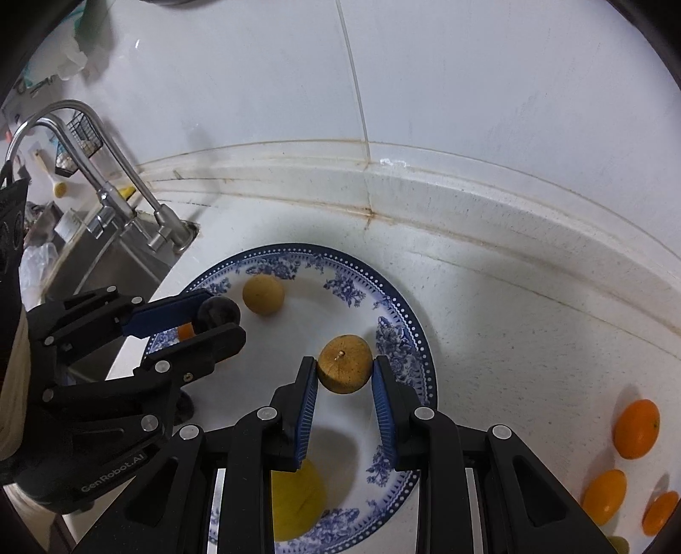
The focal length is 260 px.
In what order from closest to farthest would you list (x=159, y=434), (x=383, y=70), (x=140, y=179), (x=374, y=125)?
(x=159, y=434) → (x=383, y=70) → (x=374, y=125) → (x=140, y=179)

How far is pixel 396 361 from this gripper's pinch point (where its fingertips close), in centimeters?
2.9

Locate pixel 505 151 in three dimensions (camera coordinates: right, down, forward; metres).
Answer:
(0.102, -0.090, 0.125)

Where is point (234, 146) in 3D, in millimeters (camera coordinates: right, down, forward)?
(-119, -159, 234)

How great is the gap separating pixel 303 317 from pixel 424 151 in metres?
0.142

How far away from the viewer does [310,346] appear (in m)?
0.159

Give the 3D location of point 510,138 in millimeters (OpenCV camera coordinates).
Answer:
(101, -95, 116)

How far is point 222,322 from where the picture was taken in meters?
0.127

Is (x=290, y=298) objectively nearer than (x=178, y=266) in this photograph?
Yes

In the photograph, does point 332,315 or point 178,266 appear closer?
point 332,315

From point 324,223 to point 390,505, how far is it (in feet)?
0.695

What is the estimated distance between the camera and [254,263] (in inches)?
7.74

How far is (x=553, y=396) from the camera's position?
114 mm

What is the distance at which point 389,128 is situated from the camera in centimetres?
15.5

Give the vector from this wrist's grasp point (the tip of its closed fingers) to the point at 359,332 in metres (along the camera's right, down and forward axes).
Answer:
(0.008, -0.013, 0.025)

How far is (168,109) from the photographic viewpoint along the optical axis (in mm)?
208

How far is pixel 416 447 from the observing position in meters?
0.067

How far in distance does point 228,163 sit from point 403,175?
7.85 inches

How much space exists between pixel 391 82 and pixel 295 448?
191 millimetres

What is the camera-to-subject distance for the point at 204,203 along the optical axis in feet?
0.972

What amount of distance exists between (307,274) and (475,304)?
11.7 centimetres

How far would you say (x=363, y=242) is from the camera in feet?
0.668

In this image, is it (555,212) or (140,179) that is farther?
(140,179)

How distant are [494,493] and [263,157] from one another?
0.288 metres

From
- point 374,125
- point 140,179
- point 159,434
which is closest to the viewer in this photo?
point 159,434

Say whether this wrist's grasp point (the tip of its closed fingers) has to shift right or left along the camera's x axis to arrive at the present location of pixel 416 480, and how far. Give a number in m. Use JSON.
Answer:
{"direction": "right", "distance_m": 0.034}

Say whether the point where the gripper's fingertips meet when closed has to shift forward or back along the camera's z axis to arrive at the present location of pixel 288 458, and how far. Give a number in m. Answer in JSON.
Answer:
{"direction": "back", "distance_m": 0.065}
